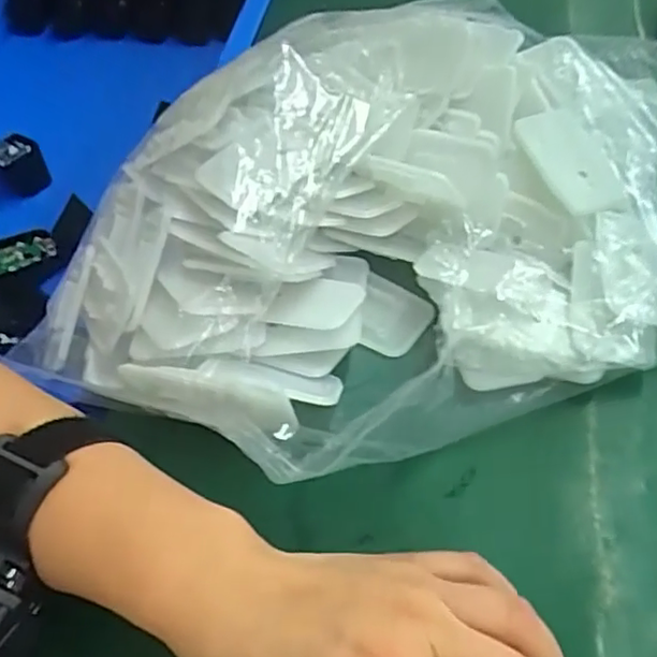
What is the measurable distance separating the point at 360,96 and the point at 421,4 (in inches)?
2.03

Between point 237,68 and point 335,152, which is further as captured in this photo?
point 237,68

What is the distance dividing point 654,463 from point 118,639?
0.241m

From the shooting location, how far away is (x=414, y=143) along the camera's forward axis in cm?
35.6

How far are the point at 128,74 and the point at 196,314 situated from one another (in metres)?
0.556

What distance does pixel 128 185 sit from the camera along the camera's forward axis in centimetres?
37.5

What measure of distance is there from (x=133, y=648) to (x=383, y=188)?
10.08 inches

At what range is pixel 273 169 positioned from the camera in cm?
33.8

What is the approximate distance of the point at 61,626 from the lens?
0.257 meters

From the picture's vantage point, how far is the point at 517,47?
378 mm

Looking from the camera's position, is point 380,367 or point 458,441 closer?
point 458,441

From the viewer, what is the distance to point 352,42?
37.1cm

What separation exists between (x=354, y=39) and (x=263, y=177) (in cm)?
10.2

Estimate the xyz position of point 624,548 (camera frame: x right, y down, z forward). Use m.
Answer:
(0.127, 0.094, 0.270)

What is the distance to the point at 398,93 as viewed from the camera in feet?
1.140

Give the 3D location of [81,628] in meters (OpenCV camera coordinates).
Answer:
(-0.097, 0.118, 0.257)

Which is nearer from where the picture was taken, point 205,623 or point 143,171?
point 205,623

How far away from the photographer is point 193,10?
69.6cm

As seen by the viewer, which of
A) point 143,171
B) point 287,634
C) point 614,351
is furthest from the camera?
point 143,171

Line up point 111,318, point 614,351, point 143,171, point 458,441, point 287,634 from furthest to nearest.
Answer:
point 143,171 > point 111,318 > point 458,441 > point 614,351 > point 287,634

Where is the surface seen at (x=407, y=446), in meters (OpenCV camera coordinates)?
(0.037, 0.055, 0.305)

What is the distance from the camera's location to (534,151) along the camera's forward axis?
1.134 feet

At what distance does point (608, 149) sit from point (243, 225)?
194mm
